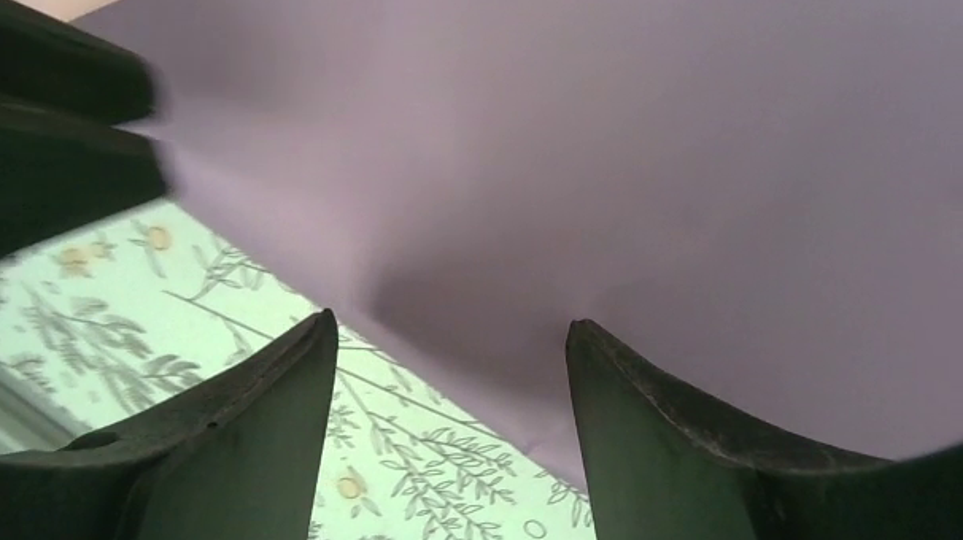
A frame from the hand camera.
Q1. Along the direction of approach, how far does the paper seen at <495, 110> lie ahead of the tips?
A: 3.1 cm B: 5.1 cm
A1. B

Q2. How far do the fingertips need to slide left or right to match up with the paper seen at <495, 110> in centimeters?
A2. right by 1.1 cm

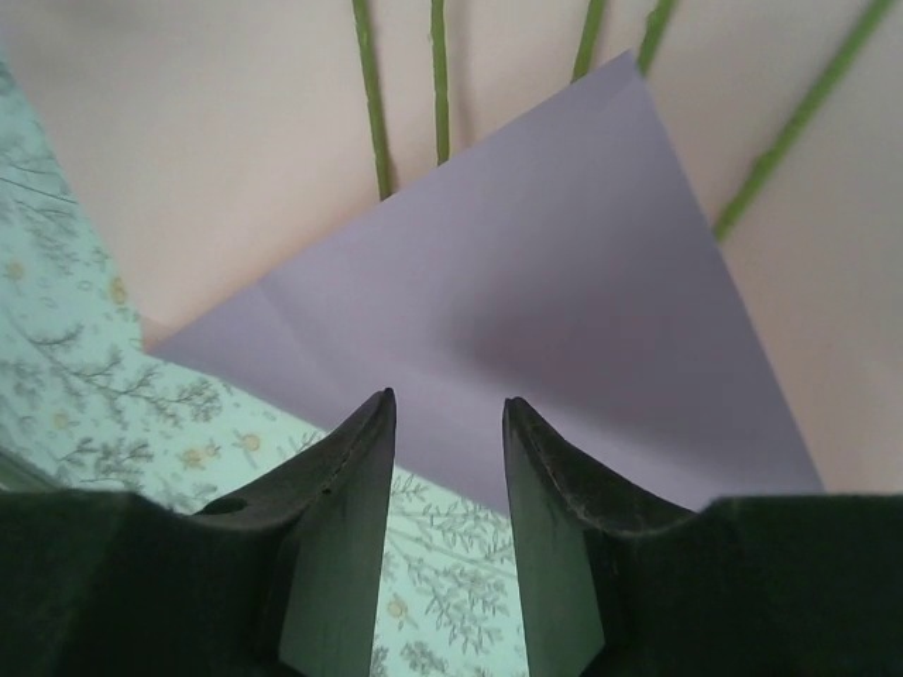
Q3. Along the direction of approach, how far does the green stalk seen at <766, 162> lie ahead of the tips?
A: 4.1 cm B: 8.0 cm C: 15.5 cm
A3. B

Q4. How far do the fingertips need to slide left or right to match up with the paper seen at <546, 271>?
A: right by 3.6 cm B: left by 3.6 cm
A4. A

